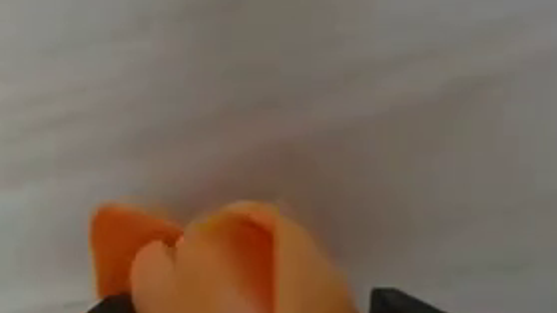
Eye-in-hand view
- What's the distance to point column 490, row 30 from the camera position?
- 110 mm
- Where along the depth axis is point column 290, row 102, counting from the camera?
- 112 mm
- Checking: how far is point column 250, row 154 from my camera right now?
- 114 mm
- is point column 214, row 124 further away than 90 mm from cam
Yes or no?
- yes
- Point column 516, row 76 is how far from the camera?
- 112 mm
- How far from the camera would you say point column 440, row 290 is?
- 122 mm
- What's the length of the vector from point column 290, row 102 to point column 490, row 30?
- 33 mm
